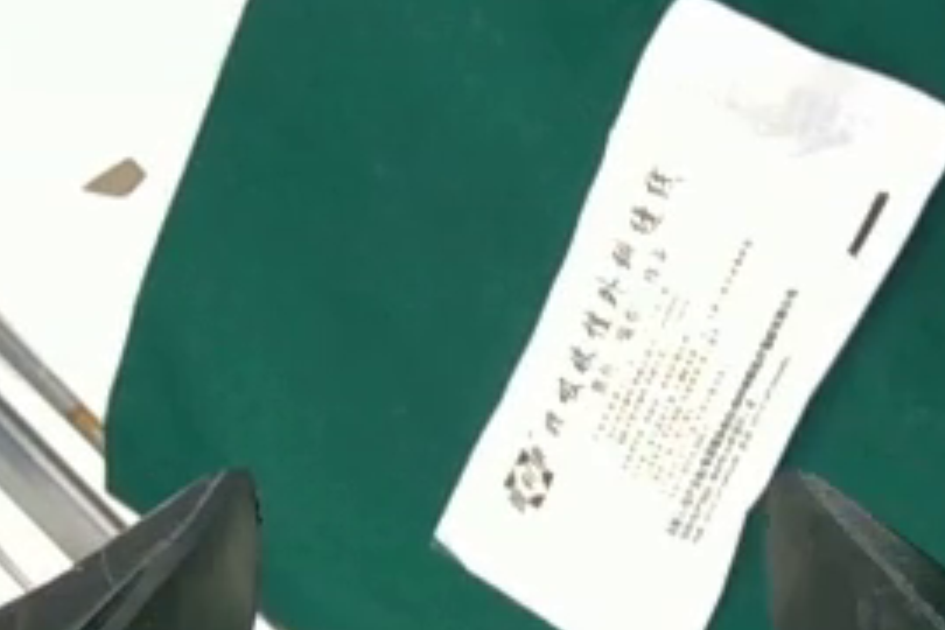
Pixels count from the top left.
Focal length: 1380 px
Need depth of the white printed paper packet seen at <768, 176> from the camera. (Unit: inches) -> about 9.9 in
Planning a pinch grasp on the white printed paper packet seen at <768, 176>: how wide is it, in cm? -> about 5.4 cm
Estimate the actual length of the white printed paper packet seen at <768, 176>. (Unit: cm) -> about 12.7 cm
